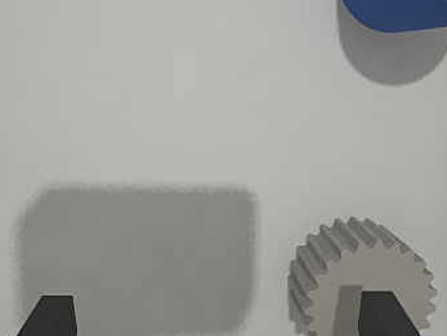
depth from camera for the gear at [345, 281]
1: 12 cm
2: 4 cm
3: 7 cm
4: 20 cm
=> 1
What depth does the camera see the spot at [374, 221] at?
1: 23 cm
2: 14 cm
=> 2
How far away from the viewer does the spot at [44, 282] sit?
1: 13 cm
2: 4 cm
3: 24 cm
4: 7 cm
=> 1
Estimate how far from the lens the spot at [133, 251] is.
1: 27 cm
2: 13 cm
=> 2
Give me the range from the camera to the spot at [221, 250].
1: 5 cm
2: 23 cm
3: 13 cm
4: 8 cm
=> 3
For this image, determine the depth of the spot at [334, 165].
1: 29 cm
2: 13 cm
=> 2
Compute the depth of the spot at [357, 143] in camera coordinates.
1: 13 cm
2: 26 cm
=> 1
